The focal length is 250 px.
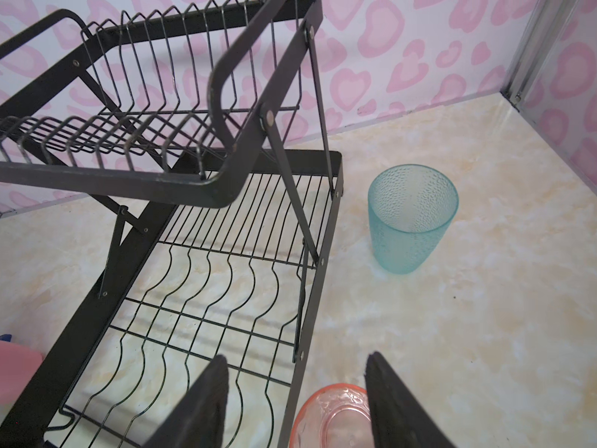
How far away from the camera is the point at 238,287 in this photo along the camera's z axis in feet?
1.110

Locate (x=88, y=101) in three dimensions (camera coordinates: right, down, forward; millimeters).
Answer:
(-372, -203, 436)

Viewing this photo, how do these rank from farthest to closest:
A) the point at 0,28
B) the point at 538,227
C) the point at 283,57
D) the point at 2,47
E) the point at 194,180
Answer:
the point at 0,28
the point at 538,227
the point at 2,47
the point at 283,57
the point at 194,180

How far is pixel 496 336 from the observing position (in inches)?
10.41

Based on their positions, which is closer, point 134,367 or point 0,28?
point 134,367

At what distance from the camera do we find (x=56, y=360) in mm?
289

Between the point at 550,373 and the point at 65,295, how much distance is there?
0.662 m

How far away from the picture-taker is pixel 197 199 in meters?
0.119

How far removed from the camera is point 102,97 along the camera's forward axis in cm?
29.9

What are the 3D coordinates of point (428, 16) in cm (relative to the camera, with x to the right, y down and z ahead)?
(19.7, -29.4, 38.5)

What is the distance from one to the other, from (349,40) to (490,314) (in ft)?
1.334

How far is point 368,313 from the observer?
0.992 ft

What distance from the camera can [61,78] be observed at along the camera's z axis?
256mm

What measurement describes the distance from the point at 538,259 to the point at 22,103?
1.838ft

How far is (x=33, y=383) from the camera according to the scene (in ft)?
0.884

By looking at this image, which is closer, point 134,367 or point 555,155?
point 134,367

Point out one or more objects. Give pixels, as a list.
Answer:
- pinkish ribbed cup [329, 411]
- blue-green dimpled cup [413, 221]

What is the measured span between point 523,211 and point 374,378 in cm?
36.8
